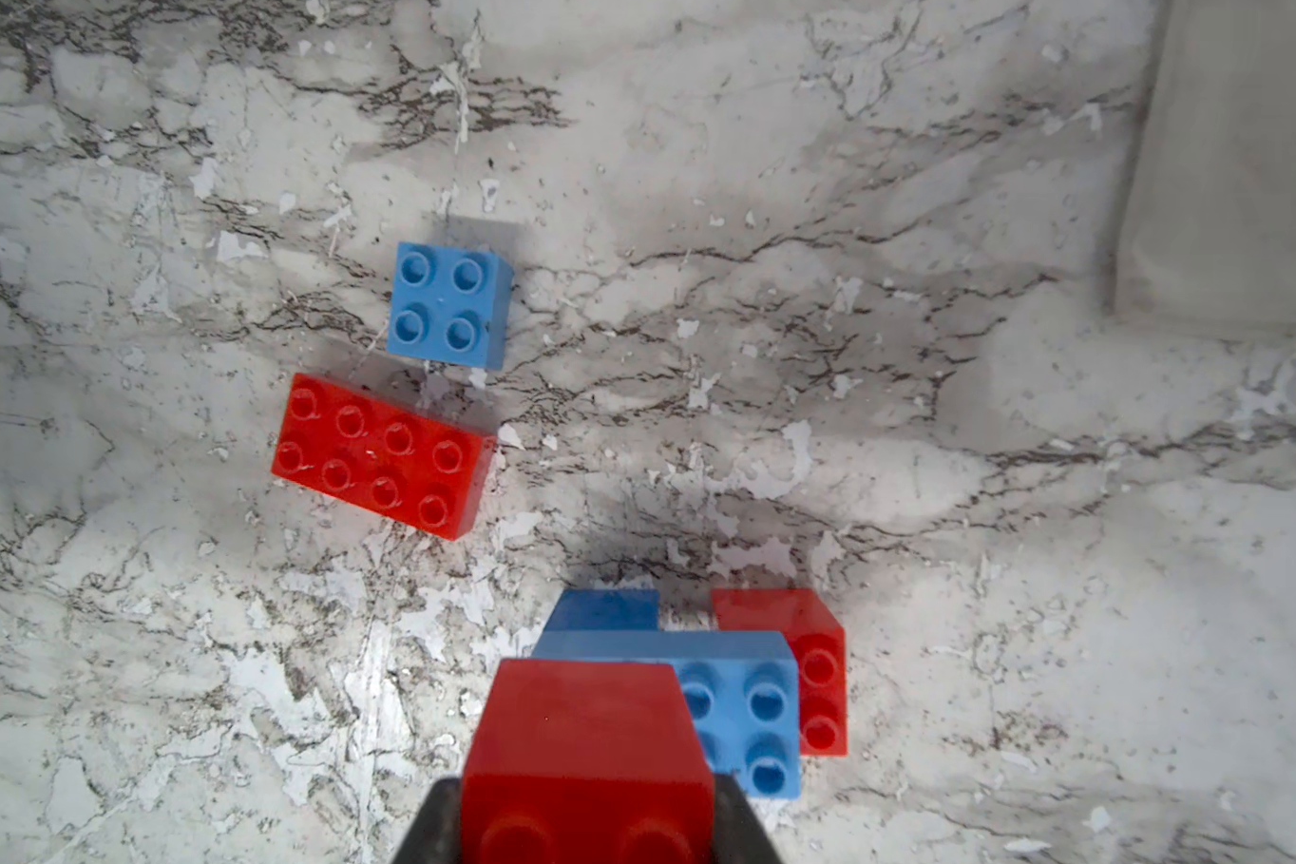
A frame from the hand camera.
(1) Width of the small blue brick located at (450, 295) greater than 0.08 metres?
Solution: no
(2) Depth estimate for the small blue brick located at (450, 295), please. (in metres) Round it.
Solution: 0.19 metres
